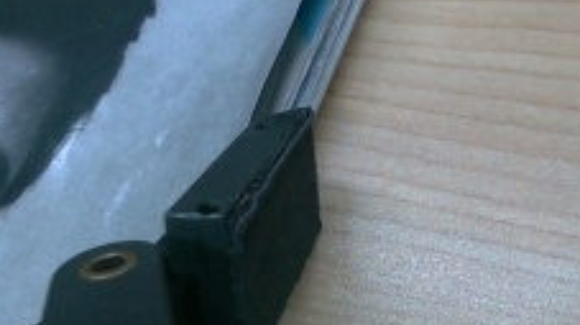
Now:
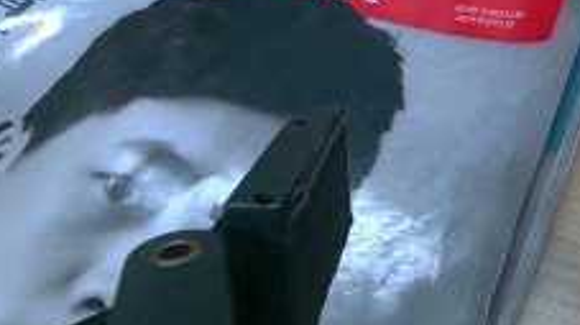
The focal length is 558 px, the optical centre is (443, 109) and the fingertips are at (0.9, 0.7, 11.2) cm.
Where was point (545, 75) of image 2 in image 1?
out of view
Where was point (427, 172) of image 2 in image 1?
[175, 81]
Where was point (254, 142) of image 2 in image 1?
out of view
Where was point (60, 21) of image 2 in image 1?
out of view
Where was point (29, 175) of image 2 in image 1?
out of view
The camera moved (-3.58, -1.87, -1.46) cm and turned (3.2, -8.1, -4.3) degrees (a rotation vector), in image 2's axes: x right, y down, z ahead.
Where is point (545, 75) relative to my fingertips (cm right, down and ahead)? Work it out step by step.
Same point in image 1: out of view, so can't triangulate
Depth ≈ 15.4 cm
Right of the camera = (x − centre x) × depth / focal length = (545 − 443) × 15.4 / 558 = 2.8 cm
Down from the camera = (y − centre y) × depth / focal length = (75 − 109) × 15.4 / 558 = -0.9 cm
From the fingertips = (right, down, depth) − fingertips = (2.8, -0.9, 15.4) − (0.9, 0.7, 11.2) = (1.9, -1.6, 4.2) cm
If I closed now, would that point be between the fingertips? no
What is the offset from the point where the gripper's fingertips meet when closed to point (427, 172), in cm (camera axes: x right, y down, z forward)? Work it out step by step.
Same point in image 1: (175, 81)
Lens distortion: small
Without the rotation = (175, 81) rotated by (-3.2, 8.1, 4.3) degrees = (268, 97)
Shift in x = 268 − 427 = -159 px
Pixels from centre = 268 − 443 = -175 px
Depth = (focal length × move right − pixels from centre × move ahead) / shift = (558 × (-3.58) − (-175) × (-1.46)) / (-159) = (-1997.64 − 255.5) / (-159) = -2253.14 / (-159) = 14.2 cm
Right of the camera = (x − centre x) × depth / focal length = (427 − 443) × 14.2 / 558 = -0.4 cm
Down from the camera = (y − centre y) × depth / focal length = (172 − 109) × 14.2 / 558 = 1.6 cm
From the fingertips = (right, down, depth) − fingertips = (-0.4, 1.6, 14.2) − (0.9, 0.7, 11.2) = (-1.3, 0.9, 3.0) cm
If I closed now, would that point be between the fingertips? no
